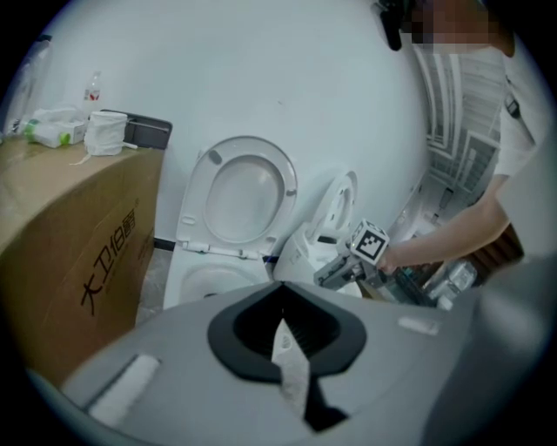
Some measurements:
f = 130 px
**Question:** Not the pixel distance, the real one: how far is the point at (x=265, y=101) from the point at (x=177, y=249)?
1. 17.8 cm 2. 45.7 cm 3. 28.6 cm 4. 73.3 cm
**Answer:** 4.

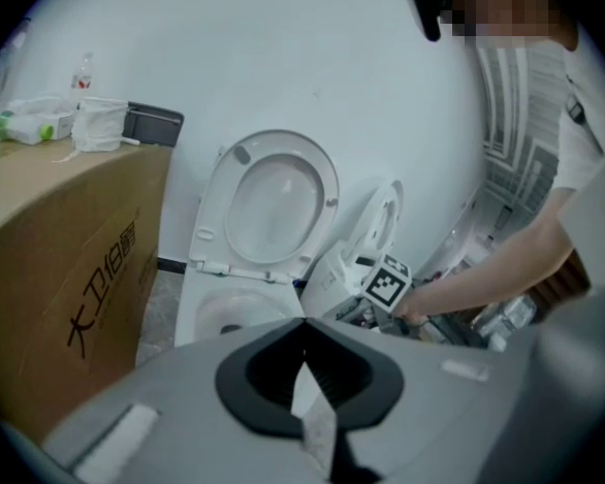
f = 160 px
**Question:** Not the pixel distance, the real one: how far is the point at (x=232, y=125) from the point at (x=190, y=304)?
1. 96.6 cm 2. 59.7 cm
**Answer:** 2.

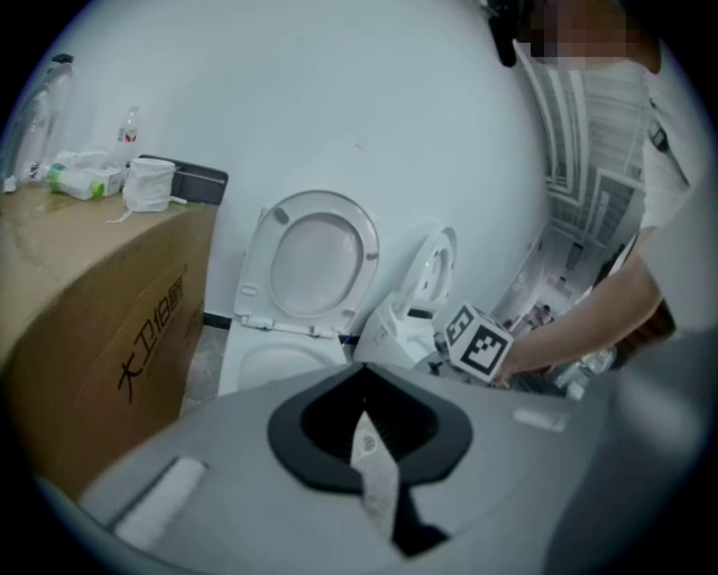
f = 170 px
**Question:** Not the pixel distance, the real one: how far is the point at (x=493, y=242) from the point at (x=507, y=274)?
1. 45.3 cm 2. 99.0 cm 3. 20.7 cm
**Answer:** 2.

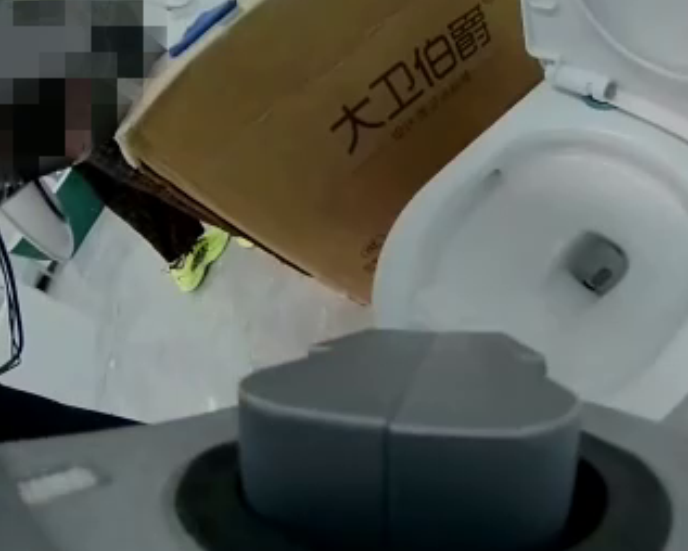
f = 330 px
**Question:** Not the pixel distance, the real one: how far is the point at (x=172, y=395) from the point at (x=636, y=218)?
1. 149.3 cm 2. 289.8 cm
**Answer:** 1.

